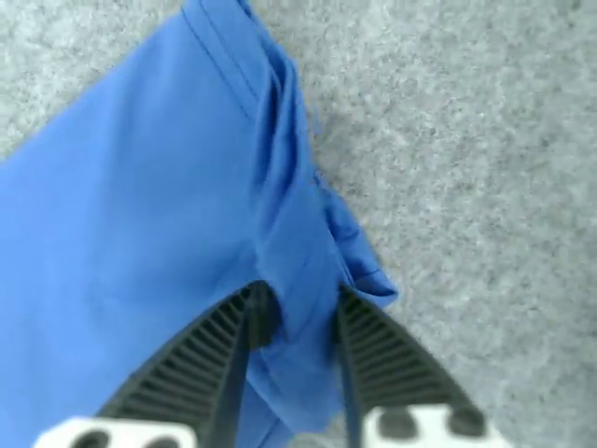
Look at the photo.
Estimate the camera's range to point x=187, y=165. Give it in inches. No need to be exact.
Depth: 6 in.
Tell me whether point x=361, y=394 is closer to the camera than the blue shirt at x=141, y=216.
yes
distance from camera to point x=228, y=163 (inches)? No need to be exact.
That's 6 in.
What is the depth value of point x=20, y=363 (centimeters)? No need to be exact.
The camera is 16 cm from point x=20, y=363.
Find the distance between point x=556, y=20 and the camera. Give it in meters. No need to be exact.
It's roughly 0.17 m from the lens.
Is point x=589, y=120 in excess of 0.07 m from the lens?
yes
